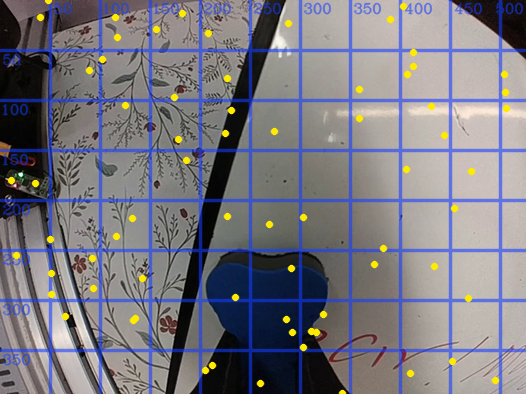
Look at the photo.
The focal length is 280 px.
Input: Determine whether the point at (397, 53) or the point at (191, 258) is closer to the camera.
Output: the point at (397, 53)
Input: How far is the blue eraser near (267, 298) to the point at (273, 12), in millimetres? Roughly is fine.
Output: approximately 84 mm
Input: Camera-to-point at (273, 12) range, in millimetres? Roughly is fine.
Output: approximately 67 mm
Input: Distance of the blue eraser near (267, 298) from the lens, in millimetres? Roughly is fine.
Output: approximately 81 mm
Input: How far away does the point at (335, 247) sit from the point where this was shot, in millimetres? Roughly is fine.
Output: approximately 95 mm
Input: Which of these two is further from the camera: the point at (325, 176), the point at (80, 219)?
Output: the point at (80, 219)
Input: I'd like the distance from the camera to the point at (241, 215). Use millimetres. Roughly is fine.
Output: approximately 91 mm
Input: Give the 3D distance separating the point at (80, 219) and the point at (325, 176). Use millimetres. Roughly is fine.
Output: approximately 221 mm
